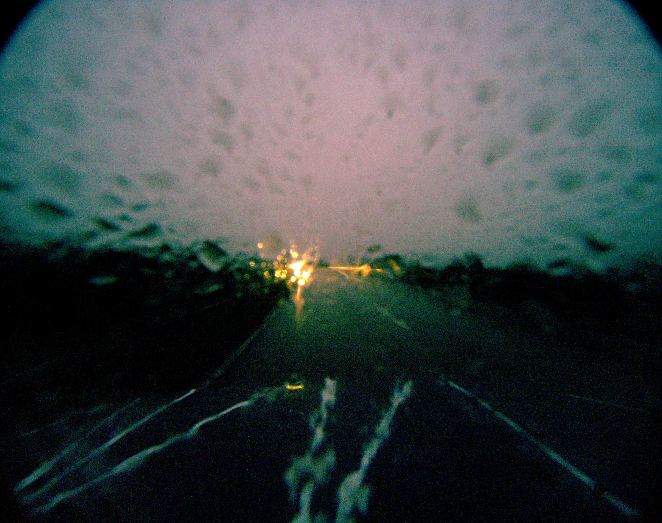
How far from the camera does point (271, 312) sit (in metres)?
8.37

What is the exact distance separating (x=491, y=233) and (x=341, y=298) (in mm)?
8117

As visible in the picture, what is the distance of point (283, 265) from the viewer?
6380 cm

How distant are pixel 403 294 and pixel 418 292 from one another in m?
1.00

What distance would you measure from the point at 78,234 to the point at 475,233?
169 feet

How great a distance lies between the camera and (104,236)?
44418 mm

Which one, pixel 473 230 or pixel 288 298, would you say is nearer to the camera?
pixel 473 230

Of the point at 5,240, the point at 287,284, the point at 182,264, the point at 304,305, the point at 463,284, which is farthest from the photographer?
the point at 182,264

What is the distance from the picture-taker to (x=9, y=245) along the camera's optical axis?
25.9 metres

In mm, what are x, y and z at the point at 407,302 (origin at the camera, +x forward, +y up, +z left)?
(8962, -1474, -2896)

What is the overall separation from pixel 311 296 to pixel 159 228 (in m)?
41.7

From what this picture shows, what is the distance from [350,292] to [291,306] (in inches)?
140

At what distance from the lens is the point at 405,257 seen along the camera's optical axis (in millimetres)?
69345

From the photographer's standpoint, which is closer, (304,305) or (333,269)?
(304,305)

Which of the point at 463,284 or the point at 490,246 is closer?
the point at 490,246

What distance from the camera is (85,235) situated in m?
34.9

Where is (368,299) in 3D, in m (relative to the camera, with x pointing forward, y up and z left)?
(9.86, -1.50, -1.53)

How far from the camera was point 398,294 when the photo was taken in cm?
1105

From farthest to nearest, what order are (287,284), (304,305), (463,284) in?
(287,284), (463,284), (304,305)

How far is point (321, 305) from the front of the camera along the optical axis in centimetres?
885

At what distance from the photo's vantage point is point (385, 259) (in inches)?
2856

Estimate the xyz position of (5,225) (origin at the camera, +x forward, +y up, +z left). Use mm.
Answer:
(27779, 4569, 39017)

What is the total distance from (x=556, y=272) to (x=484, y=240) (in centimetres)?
10172
